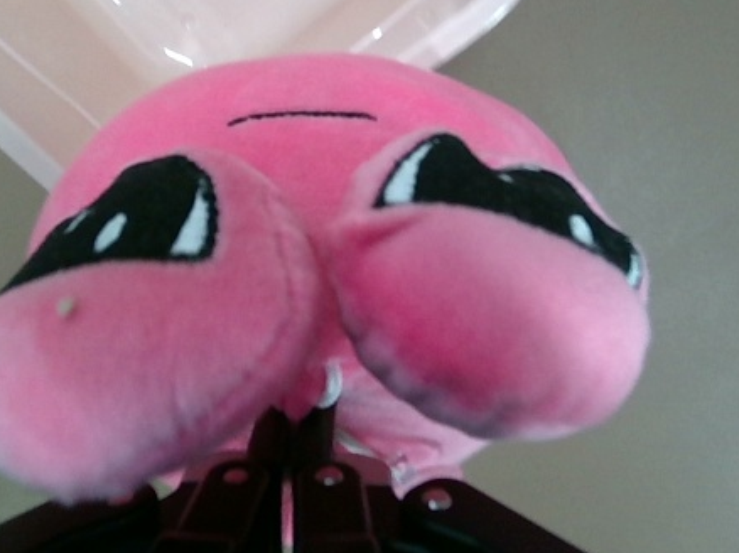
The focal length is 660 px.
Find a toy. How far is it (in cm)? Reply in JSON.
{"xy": [302, 231], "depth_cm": 14.5}
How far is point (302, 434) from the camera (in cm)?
13.7
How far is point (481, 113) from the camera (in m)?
0.189
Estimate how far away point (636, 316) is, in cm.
12.9
